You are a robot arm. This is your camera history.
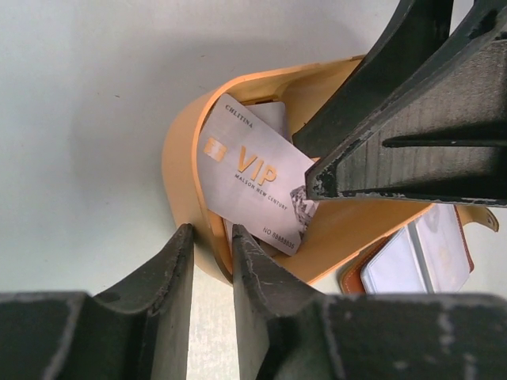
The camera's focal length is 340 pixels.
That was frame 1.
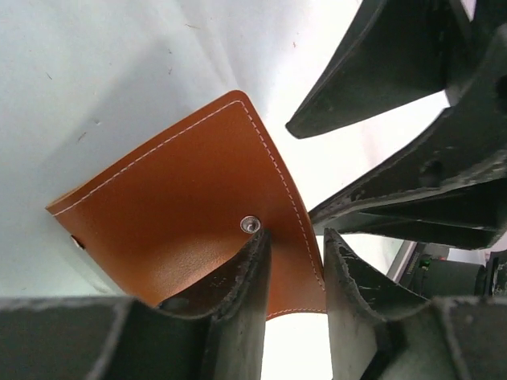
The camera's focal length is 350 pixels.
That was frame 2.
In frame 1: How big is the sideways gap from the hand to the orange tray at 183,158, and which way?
1.1 cm to the left
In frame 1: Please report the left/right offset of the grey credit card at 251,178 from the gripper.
2.0 cm to the right
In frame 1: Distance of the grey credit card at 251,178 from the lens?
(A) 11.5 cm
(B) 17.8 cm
(B) 17.8 cm
